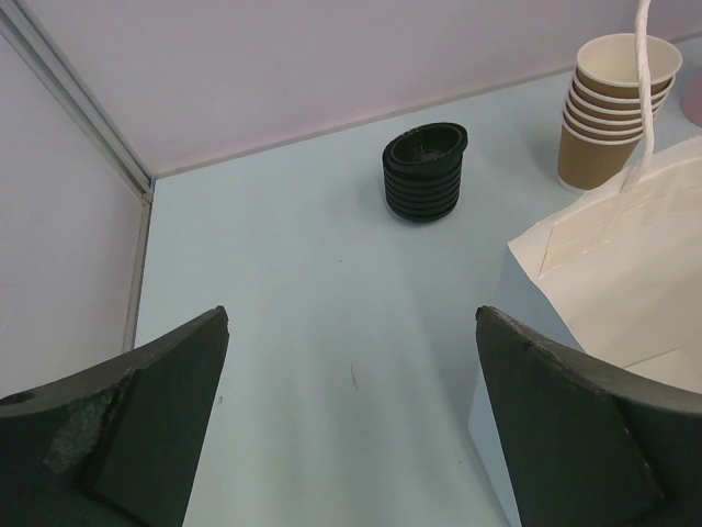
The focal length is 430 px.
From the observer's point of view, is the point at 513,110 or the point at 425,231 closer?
the point at 425,231

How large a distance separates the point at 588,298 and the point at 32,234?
1.689 feet

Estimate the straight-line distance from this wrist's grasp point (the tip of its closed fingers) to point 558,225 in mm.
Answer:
107

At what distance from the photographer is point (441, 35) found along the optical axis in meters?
0.60

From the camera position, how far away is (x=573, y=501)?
85mm

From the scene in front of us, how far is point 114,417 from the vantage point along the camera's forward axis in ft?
0.26

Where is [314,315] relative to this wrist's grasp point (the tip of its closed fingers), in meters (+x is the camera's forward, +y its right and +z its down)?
(0.326, -0.043, 0.036)

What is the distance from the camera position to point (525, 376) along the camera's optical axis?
0.11 meters

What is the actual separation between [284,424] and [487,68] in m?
0.58

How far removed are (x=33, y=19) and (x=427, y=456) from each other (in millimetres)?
639

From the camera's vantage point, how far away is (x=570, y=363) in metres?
0.09

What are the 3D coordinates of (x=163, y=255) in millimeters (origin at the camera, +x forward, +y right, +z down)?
(567, -253, -15)

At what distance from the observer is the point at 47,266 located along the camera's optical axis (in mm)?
450

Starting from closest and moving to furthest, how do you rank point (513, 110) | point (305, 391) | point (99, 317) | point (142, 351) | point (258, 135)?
point (142, 351)
point (305, 391)
point (99, 317)
point (513, 110)
point (258, 135)

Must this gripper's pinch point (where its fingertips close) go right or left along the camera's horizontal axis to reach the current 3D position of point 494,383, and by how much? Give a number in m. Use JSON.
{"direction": "right", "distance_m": 0.044}

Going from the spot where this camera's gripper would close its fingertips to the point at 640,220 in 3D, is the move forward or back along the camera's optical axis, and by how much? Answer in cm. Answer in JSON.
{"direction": "forward", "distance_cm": 7.3}

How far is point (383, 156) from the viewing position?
19.25 inches

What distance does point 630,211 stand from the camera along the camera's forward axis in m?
0.21

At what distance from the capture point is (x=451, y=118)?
631 millimetres

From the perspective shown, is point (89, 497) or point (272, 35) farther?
point (272, 35)

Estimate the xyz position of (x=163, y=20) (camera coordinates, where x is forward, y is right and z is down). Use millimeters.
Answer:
(519, -233, -301)

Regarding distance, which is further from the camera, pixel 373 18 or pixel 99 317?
pixel 373 18

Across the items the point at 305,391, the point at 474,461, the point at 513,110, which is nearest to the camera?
the point at 474,461

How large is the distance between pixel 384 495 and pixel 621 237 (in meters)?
0.28

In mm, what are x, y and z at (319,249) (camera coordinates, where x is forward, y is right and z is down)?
(528, -43, -21)

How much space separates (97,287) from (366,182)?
0.36 metres

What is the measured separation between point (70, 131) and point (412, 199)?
1.468 feet
